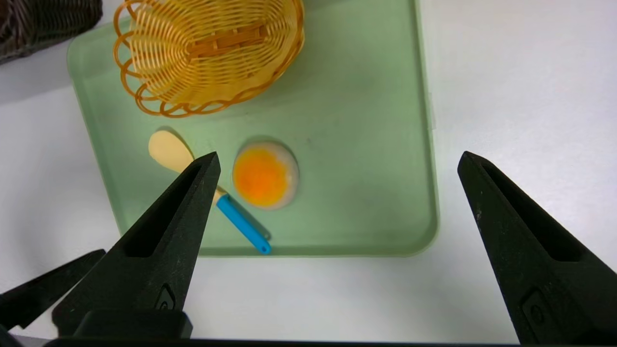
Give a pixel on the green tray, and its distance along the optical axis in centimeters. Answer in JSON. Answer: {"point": [375, 145], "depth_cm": 28.0}
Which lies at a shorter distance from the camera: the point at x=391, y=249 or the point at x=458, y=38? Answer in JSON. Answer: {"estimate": "point at x=458, y=38"}
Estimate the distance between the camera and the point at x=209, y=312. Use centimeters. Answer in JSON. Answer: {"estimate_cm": 40.2}
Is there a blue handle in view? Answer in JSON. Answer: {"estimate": true}
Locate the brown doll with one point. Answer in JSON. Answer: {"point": null}
